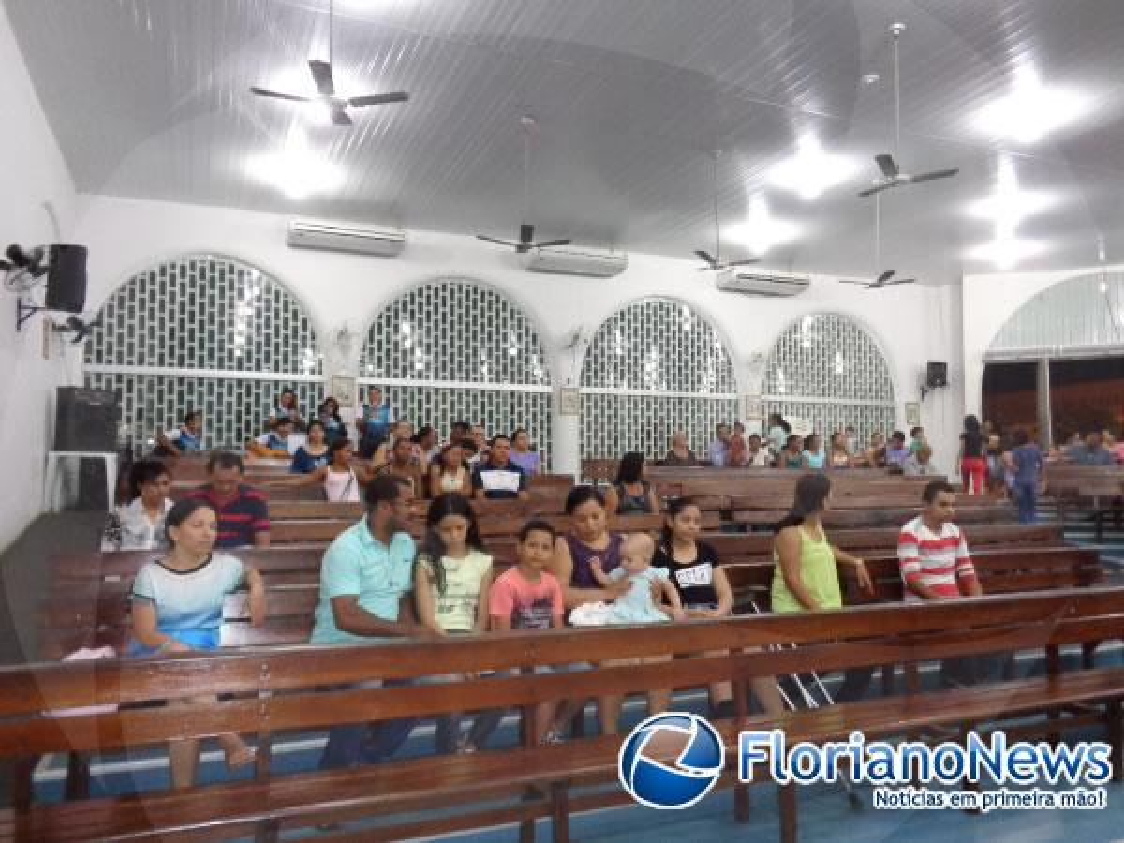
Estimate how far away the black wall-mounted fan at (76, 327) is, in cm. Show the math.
Opposite edges: (53, 324), (100, 324)
Real size ≈ 37.5 cm
Apparent size = 100 − 53 = 47 px
Focal length ≈ 890 px
Depth = focal length × real size / apparent size = 890 × 37.5 / 47 = 710.1 cm
